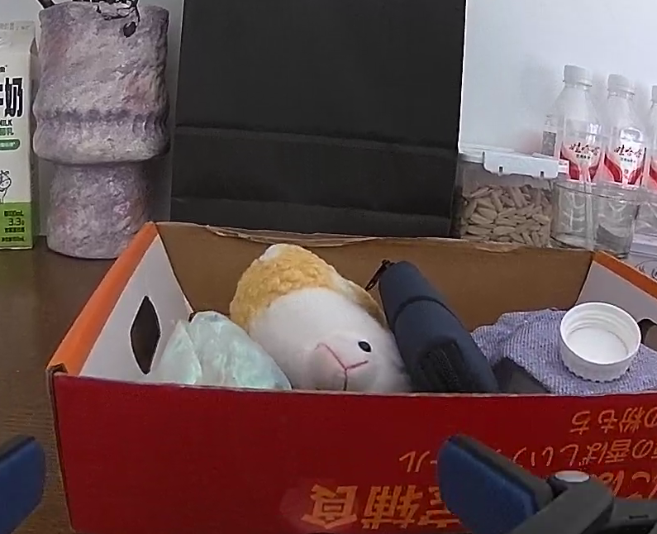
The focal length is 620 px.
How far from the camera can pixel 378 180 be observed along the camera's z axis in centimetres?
54.9

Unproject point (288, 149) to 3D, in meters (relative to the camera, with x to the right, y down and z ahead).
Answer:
(-0.035, -0.104, 0.541)

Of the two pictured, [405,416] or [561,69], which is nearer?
[405,416]

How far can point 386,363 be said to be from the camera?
0.844 feet

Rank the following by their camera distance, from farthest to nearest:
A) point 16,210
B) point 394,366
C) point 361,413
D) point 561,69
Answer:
point 561,69 > point 16,210 > point 394,366 > point 361,413

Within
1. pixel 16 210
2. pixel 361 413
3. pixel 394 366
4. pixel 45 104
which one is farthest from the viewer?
pixel 16 210

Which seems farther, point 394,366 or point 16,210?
point 16,210

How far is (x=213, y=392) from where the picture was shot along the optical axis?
0.19m

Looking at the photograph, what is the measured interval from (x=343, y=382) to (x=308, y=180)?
1.071 ft

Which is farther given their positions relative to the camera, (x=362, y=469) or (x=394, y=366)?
(x=394, y=366)

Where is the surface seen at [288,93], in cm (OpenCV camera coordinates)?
(-3.3, -15.3, 53.0)

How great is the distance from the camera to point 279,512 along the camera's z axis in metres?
0.20

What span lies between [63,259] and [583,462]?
489mm

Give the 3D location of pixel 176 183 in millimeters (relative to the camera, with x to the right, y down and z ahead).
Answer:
(-136, -76, 541)

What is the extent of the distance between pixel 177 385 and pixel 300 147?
384 millimetres

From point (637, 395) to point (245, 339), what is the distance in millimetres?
151

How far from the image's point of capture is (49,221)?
558 millimetres

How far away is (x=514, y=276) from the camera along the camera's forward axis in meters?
0.44

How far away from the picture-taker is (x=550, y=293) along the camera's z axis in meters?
0.45

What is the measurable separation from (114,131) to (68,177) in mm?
68

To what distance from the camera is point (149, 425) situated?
0.19 meters

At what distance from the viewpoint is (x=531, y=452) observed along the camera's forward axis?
0.21 m

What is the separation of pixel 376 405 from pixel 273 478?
4.4 cm
